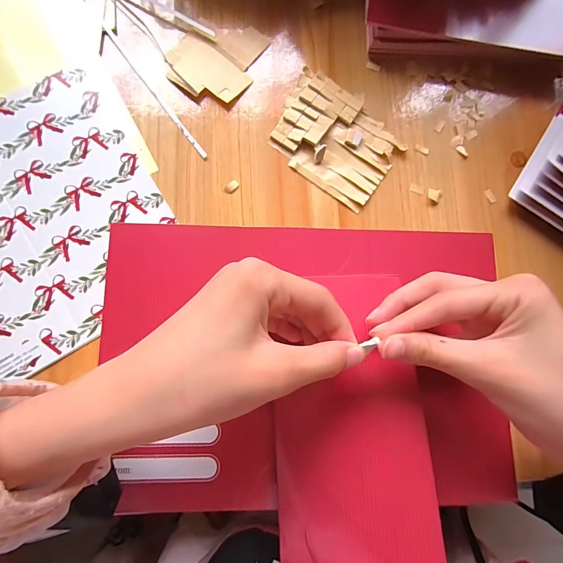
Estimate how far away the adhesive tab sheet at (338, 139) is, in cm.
22.1
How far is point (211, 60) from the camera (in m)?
0.223
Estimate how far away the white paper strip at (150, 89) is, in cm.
21.9
